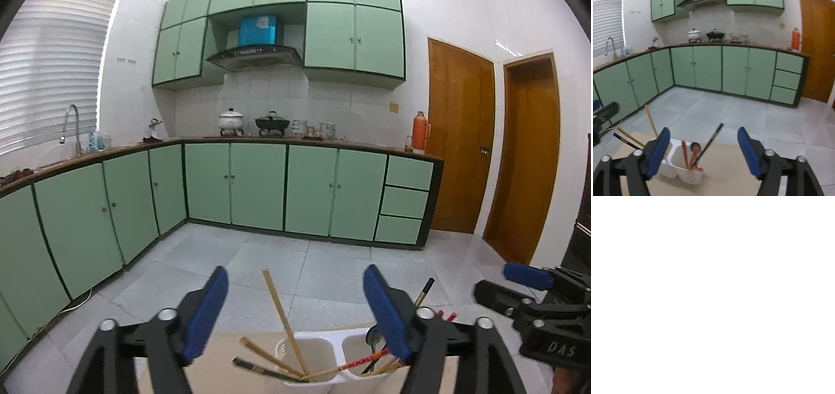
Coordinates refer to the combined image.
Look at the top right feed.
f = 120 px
[INFO] measured depth of the spot at (792,44): 1.3 m
[INFO] lens-to-spot at (737,187) distance: 0.3 m
[INFO] the spot at (697,115) depth: 1.4 m
[INFO] the spot at (656,25)/the black chopstick @ (711,141) farther from lens: the spot at (656,25)
[INFO] depth reading for the spot at (749,134): 1.1 m
[INFO] the spot at (751,68) z distance from camera: 1.5 m
[INFO] closer to viewer the white two-compartment utensil holder @ (689,176) vs the spot at (744,55): the white two-compartment utensil holder @ (689,176)
[INFO] Euclidean the white two-compartment utensil holder @ (689,176)–the spot at (744,55): 1.5 m
